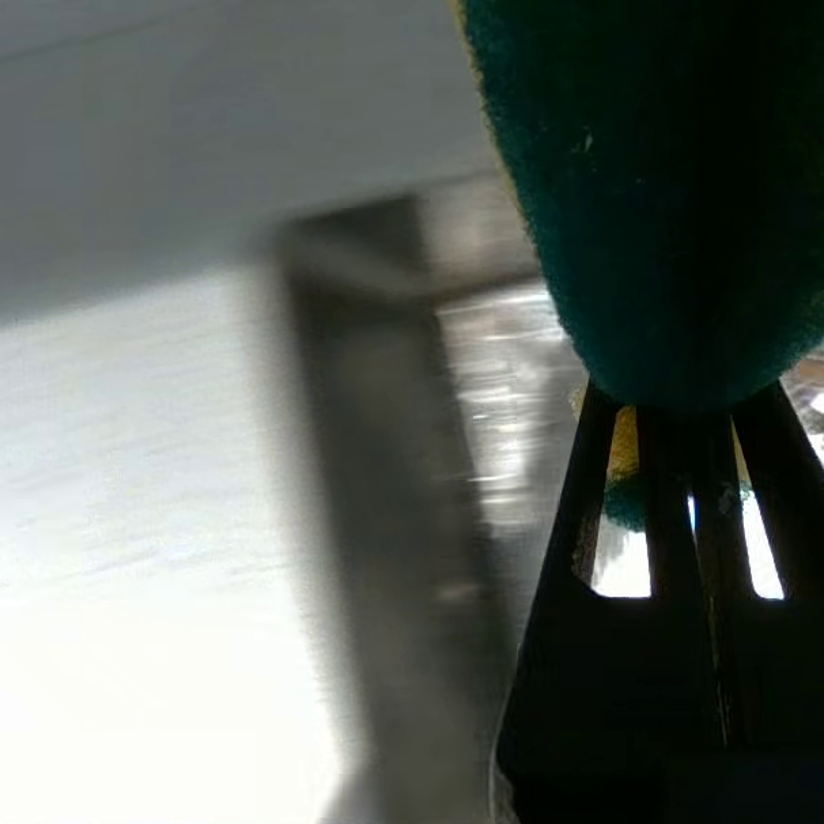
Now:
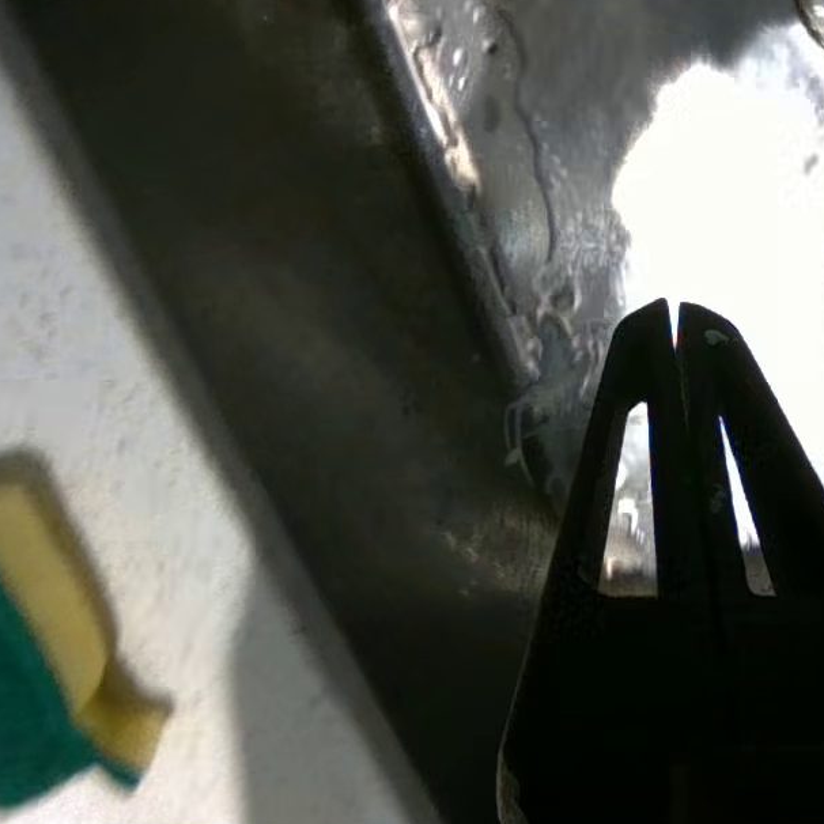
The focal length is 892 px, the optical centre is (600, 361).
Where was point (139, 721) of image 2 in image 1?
out of view
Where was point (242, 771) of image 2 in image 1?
out of view
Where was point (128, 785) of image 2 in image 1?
out of view
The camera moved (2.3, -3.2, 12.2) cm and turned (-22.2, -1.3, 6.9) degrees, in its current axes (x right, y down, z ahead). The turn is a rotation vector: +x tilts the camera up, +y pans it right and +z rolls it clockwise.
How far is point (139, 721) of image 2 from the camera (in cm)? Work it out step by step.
In image 1: out of view, so can't triangulate
Depth ≈ 25.2 cm
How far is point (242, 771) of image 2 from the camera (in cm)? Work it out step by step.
In image 1: out of view, so can't triangulate
Depth ≈ 26.2 cm
